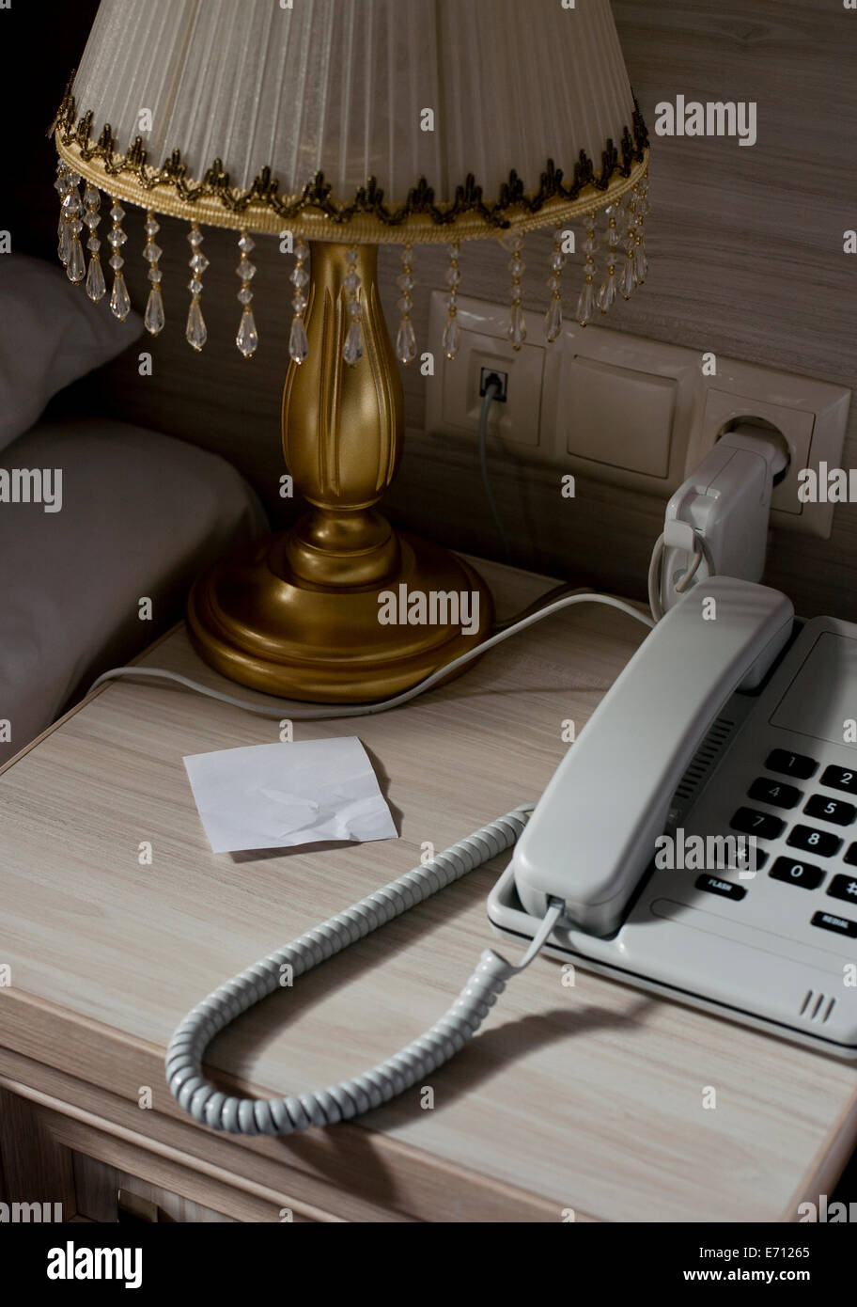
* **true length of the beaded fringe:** 26.4 cm
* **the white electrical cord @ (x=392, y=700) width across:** 0.4 cm
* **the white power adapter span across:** 5.3 cm
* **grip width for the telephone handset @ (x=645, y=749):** 4.7 cm
